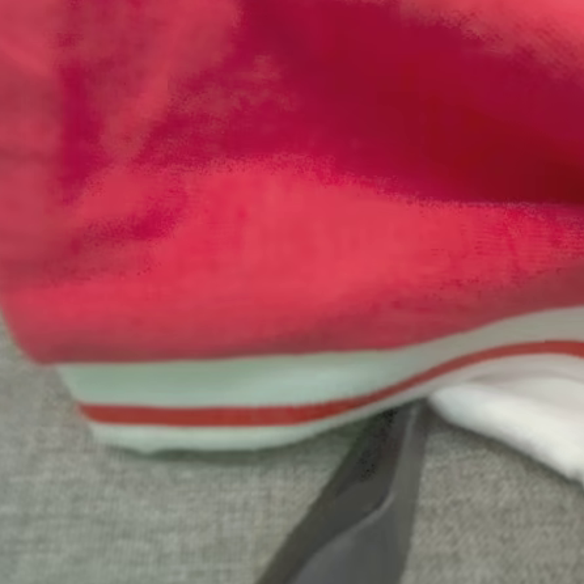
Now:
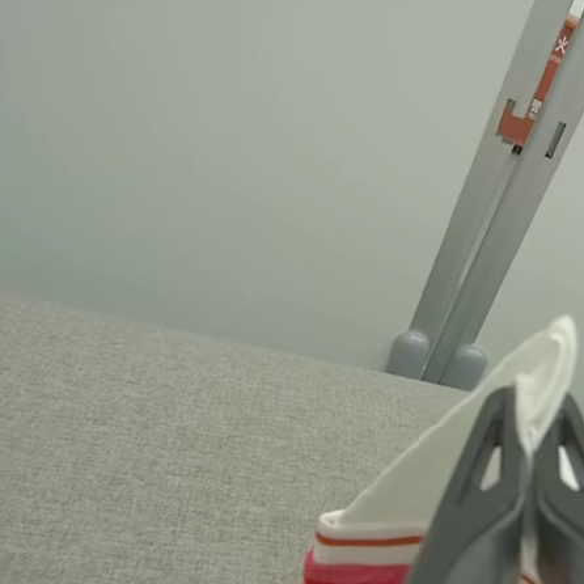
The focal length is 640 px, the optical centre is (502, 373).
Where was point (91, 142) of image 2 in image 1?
out of view
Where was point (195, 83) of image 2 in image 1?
out of view
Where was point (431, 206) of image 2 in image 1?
out of view
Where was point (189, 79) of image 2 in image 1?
out of view
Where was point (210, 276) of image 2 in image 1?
out of view
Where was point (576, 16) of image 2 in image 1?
out of view
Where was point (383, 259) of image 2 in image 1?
out of view
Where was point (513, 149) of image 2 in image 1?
out of view
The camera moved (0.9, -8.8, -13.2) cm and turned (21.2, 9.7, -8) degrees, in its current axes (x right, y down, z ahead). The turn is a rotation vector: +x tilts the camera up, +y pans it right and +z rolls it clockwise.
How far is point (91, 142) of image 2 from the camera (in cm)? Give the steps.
In image 1: out of view, so can't triangulate
Depth ~ 54.1 cm
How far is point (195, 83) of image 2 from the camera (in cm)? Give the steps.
In image 1: out of view, so can't triangulate
Depth ~ 52.9 cm
